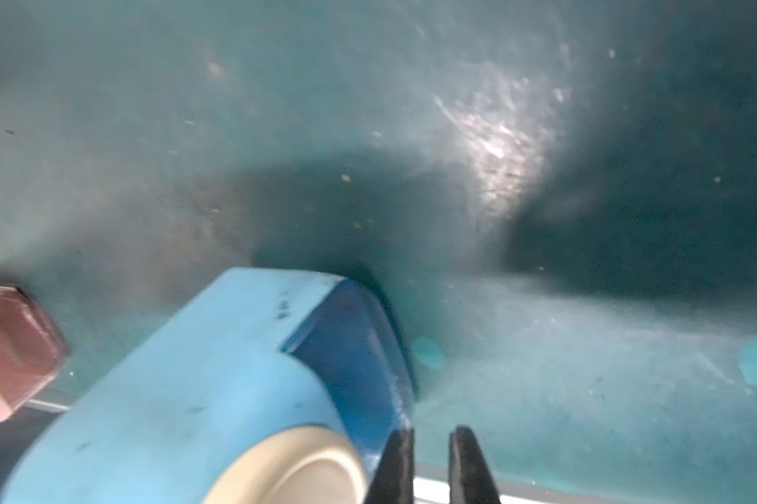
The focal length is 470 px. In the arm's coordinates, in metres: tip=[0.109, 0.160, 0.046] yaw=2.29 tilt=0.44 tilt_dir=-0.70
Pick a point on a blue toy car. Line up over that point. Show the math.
Blue toy car: pixel (353, 353)
Where the gripper would land: (478, 325)
Error right in the picture ≈ -0.028 m
Error up in the picture ≈ -0.005 m
Picture right, in the arm's axes = (cos(yaw), sin(yaw)) = (cos(2.29), sin(2.29)) = (-0.659, 0.752)
Picture up, in the arm's axes = (-sin(yaw), cos(yaw)) = (-0.752, -0.659)
Move = error right · picture right + error up · picture up = -0.028 · (-0.659, 0.752) + (-0.005) · (-0.752, -0.659) = (0.022, -0.018) m
New position = tip + move = (0.109, 0.160) + (0.022, -0.018) = (0.131, 0.142) m
Distance to move = √(0.022² + (-0.018)²) = 0.028 m
Lined up before the move (within 0.02 m)? 0.028 ≥ 0.02, so no
